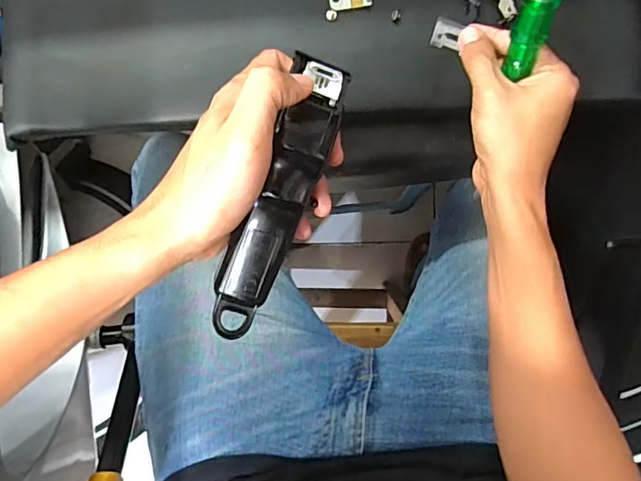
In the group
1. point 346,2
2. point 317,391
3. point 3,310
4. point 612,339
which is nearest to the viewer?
point 3,310

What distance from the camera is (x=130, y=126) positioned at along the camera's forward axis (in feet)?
1.52

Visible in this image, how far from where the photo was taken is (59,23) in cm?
45.8

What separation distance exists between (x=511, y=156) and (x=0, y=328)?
32.1 centimetres

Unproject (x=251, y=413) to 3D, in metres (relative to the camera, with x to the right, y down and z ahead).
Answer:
(-0.063, 0.161, 0.486)

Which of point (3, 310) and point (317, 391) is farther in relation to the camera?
point (317, 391)

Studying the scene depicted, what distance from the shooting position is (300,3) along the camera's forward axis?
0.45 m

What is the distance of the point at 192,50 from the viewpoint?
0.45 metres

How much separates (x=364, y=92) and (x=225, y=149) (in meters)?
0.24

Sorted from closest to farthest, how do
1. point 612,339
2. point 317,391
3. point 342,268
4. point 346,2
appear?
point 346,2, point 317,391, point 612,339, point 342,268

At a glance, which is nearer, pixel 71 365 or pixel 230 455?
pixel 230 455

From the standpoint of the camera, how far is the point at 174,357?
506 millimetres

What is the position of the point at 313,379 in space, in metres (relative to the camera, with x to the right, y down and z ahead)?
(-0.005, 0.134, 0.501)

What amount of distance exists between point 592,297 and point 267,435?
0.40 meters

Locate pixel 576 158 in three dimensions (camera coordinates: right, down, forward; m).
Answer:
(0.301, -0.097, 0.568)

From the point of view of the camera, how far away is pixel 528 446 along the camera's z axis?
380 millimetres

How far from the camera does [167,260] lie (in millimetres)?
269

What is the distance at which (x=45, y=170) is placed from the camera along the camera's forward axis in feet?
2.13

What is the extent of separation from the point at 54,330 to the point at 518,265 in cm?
29.6

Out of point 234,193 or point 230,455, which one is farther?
point 230,455

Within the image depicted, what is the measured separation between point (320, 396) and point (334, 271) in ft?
2.04

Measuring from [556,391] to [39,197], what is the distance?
2.006ft

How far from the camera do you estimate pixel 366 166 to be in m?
0.51
